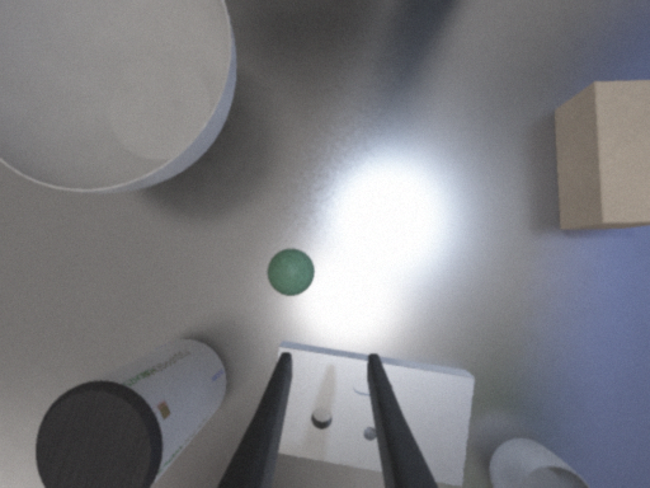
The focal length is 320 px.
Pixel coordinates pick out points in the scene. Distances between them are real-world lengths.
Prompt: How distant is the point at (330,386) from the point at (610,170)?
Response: 267 millimetres.

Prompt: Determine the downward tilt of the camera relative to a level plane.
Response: 86 deg.

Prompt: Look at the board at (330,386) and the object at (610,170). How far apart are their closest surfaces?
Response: 147 millimetres.

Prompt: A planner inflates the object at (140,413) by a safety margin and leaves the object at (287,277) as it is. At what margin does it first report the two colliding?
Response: 79 millimetres.

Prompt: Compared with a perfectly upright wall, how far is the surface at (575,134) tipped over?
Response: 0 deg.

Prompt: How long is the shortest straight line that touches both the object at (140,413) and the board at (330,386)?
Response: 42 millimetres.

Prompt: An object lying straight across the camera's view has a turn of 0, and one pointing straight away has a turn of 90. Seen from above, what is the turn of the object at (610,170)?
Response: 90 deg.

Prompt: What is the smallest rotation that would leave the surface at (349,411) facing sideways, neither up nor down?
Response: 90 deg.

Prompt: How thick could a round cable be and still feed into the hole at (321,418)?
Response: 17 millimetres.

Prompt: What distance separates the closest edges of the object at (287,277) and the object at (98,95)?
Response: 93 millimetres.

